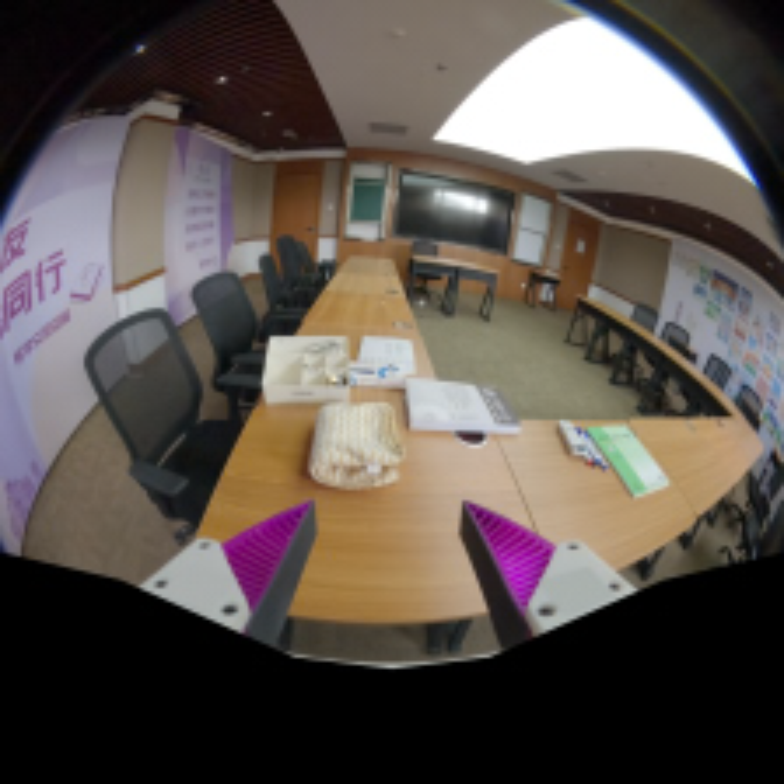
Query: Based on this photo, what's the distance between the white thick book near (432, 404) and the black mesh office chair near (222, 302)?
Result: 1.210 meters.
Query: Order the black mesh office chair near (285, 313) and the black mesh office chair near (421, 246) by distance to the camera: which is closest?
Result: The black mesh office chair near (285, 313).
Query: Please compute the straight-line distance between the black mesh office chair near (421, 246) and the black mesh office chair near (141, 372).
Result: 4.749 meters.
